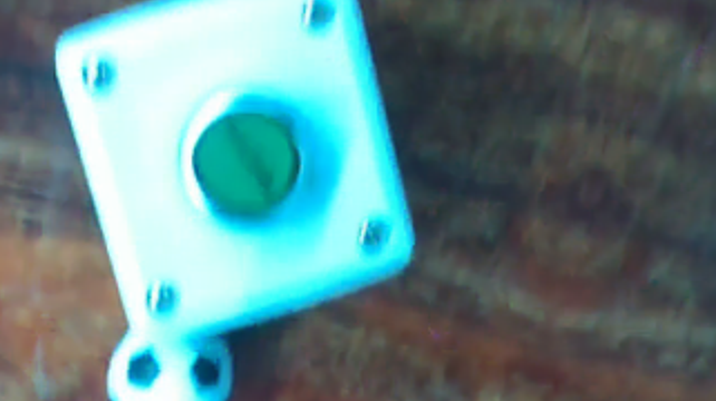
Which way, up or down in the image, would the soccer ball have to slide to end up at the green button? Up
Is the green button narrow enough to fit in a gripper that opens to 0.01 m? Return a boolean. False
